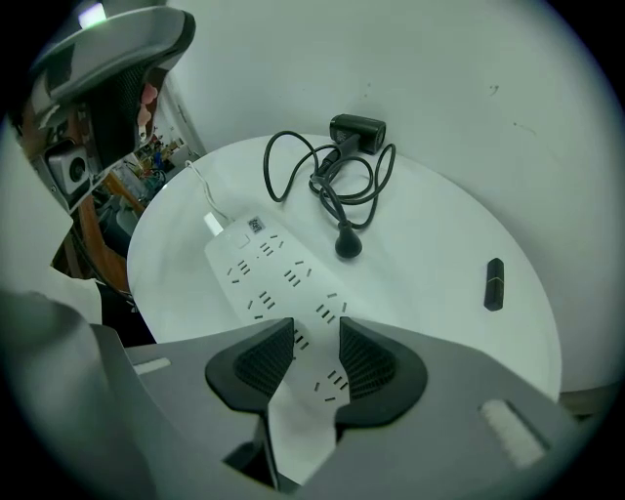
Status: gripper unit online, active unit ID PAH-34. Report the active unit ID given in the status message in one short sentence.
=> The active unit ID is PAH-34.
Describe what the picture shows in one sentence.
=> A gripper is held over a round white table with a white power strip, a dark device with a coiled black cable, and a small black stick-like object on it.
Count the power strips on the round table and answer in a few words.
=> One power strip.
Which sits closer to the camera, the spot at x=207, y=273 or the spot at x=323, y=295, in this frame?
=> spot at x=323, y=295
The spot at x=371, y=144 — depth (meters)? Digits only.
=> 0.26
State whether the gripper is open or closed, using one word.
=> Open
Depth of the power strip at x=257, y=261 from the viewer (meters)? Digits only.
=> 0.13
